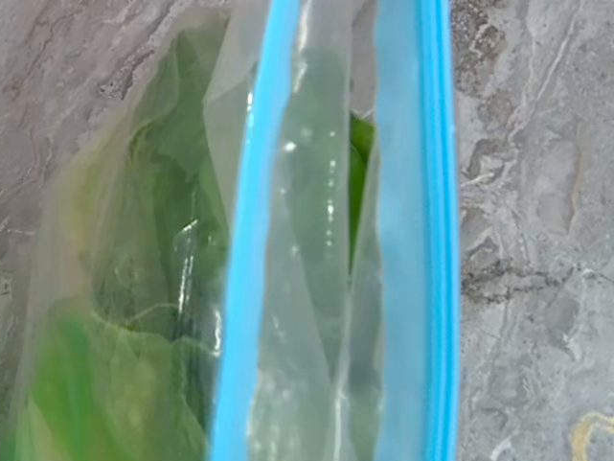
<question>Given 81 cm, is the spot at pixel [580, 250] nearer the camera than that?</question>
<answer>Yes</answer>
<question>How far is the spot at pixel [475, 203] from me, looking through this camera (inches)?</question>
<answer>14.2 in.</answer>
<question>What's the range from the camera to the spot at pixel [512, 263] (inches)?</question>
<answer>Maybe 13.8 in.</answer>
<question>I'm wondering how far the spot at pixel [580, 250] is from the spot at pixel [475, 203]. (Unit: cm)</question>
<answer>I'd say 5.2 cm.</answer>
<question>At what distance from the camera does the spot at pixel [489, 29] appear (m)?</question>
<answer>It's 0.400 m away.</answer>
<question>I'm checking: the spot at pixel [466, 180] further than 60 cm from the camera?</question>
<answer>No</answer>
